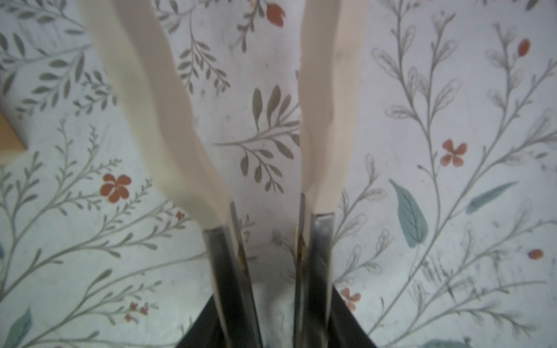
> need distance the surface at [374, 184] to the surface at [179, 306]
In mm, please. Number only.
114
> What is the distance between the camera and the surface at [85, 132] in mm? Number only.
92
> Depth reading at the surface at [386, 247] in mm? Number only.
99
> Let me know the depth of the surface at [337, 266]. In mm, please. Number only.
99
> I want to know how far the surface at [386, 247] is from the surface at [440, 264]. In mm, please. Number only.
30
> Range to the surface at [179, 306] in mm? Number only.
98
